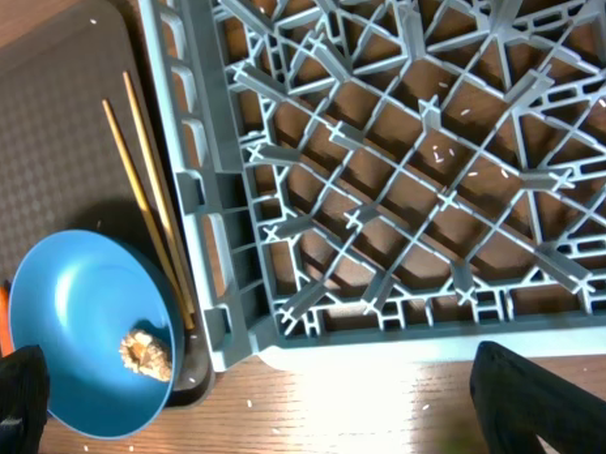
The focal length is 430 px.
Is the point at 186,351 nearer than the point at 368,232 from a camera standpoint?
No

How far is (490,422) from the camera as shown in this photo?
94mm

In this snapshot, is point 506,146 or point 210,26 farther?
point 210,26

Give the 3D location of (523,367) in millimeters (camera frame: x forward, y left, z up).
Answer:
(85, -42, -27)

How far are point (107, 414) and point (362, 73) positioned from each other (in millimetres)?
391

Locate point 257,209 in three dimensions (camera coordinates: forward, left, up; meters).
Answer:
(0.359, 0.039, 0.015)

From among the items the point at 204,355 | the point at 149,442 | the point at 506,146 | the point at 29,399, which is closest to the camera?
the point at 29,399

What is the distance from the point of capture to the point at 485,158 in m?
0.313

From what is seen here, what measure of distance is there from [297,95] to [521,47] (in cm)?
15.8

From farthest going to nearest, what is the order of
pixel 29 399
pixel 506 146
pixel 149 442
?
pixel 149 442, pixel 506 146, pixel 29 399

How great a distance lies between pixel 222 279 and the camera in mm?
328

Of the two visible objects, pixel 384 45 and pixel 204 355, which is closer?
pixel 384 45

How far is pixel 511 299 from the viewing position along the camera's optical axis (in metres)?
0.309

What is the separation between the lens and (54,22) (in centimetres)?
40.7

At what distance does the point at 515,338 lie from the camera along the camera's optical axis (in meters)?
0.297

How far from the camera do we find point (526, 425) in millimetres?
83

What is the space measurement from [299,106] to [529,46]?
0.159 meters

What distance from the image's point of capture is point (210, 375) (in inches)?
15.15

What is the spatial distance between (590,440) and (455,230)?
0.269 meters

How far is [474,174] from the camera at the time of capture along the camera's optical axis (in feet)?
1.040

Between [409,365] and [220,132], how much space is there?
9.45 inches

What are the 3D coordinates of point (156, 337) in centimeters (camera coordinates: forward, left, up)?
(39.9, 14.3, -10.7)

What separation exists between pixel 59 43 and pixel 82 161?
125mm
